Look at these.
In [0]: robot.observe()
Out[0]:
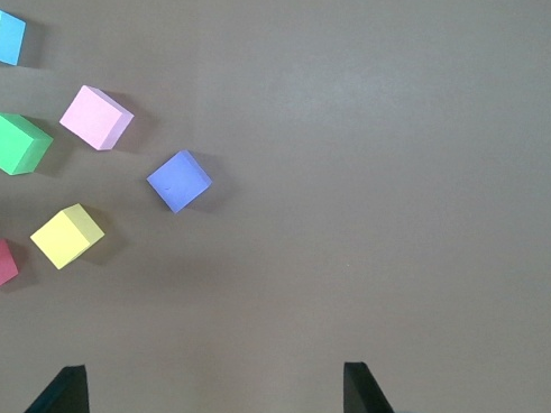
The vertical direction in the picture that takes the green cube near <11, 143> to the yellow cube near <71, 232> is down.
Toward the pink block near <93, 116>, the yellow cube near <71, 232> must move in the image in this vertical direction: up.
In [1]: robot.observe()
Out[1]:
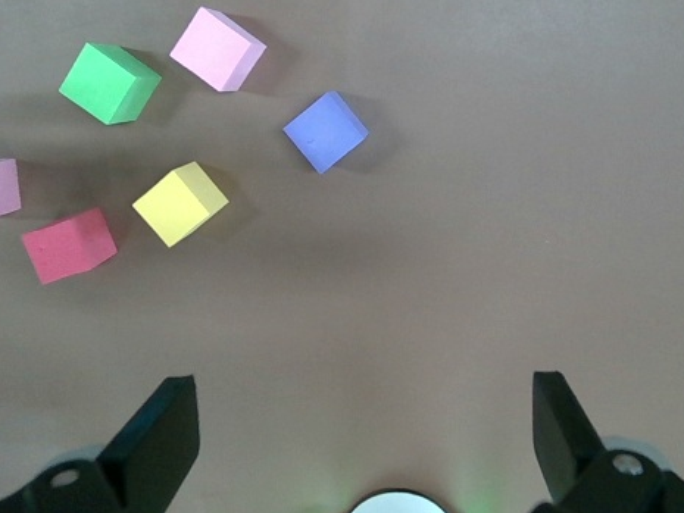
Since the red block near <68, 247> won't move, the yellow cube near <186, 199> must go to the left in the image to meet it.
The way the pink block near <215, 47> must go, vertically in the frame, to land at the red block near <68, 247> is down.
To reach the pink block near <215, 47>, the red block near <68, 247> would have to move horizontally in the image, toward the right.
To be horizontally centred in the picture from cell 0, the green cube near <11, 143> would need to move right.
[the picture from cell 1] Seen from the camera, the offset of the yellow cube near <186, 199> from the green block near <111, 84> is 69 millimetres to the right, 116 millimetres down and 20 millimetres forward.
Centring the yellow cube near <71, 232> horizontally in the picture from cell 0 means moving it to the right.
